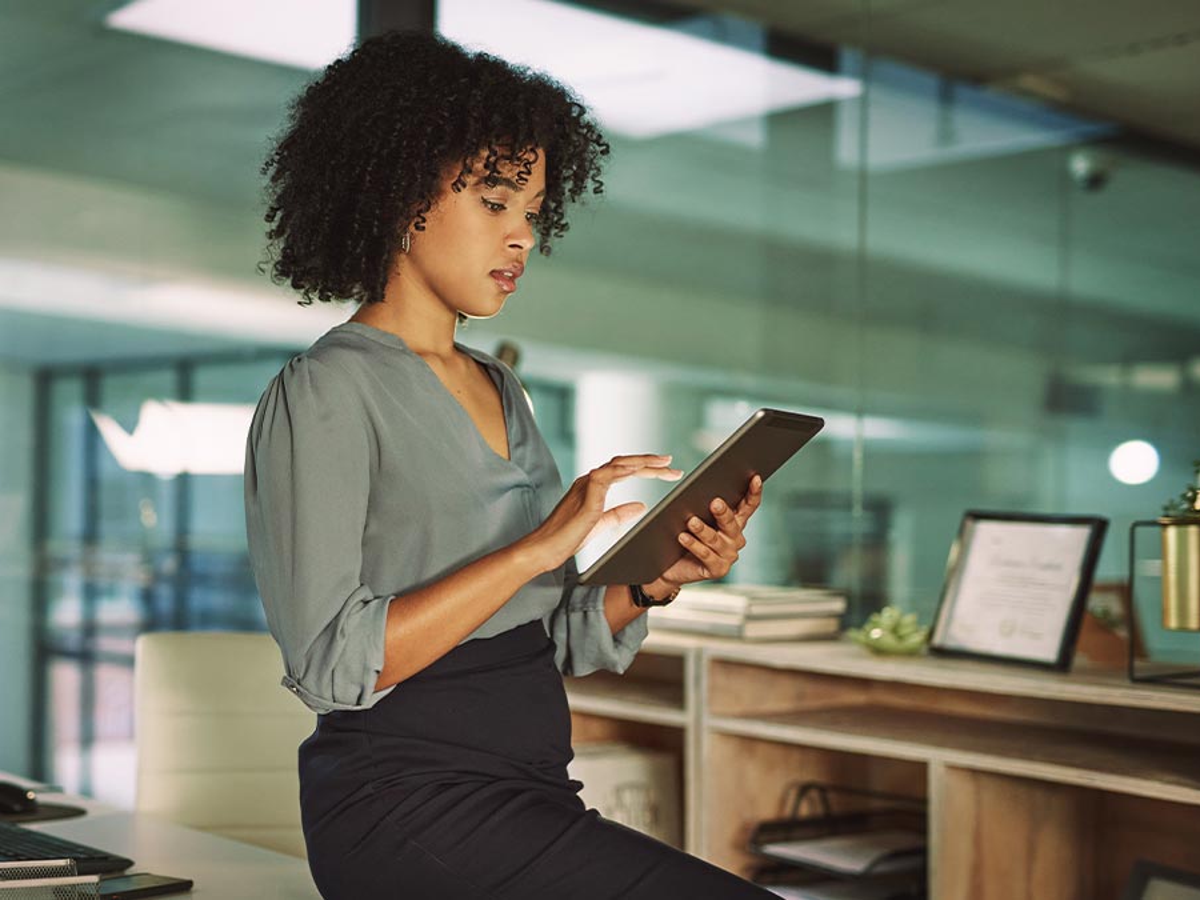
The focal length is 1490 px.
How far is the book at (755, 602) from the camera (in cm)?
282.0
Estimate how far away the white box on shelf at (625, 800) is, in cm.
294.1
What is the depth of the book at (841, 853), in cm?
260.0
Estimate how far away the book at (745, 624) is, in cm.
281.1
